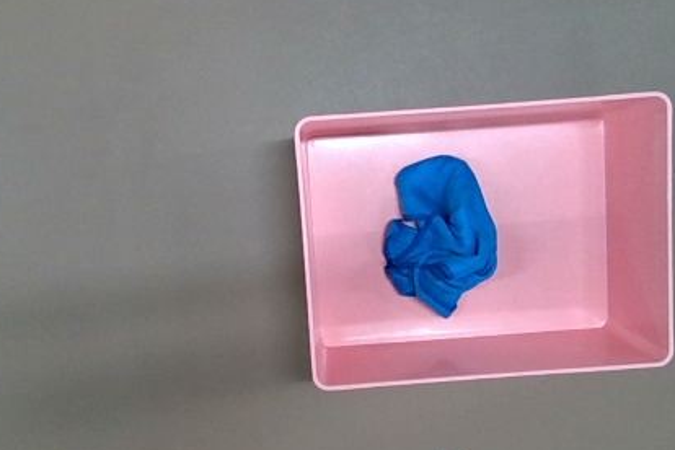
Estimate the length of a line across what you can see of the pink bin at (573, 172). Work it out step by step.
Real size ≈ 33.2 cm
Opposite edges: (305, 254), (671, 228)
Size in pixels = √((671 - 305)² + (254 - 228)²) = 367 px
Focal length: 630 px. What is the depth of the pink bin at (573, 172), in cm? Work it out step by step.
Depth = focal length · real size / size in pixels = 630 · 33.2 / 367 = 57.0 cm
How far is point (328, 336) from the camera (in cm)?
65.6
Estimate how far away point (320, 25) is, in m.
0.622
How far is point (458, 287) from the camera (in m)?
0.606
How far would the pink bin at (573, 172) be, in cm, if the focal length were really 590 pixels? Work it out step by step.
Depth = focal length · real size / size in pixels = 590 · 33.2 / 367 = 53.4 cm
